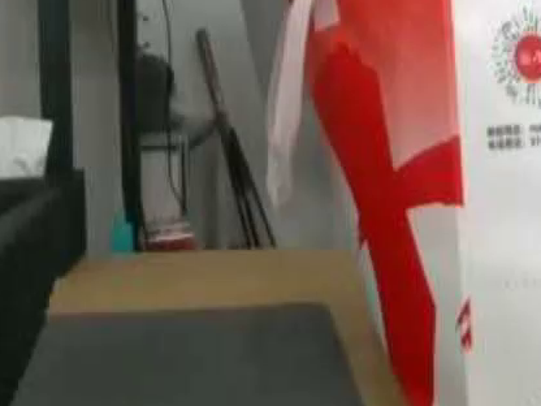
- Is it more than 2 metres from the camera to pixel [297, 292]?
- no
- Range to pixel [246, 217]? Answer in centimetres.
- Pixel [246, 217] sits about 311.6 centimetres away.
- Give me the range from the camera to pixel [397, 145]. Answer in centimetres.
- Somewhere near 39.9 centimetres.
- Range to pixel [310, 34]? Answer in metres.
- It's about 0.446 metres away.
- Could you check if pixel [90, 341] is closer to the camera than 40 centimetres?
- no
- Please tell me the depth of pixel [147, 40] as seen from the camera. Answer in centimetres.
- 275.2 centimetres, roughly.
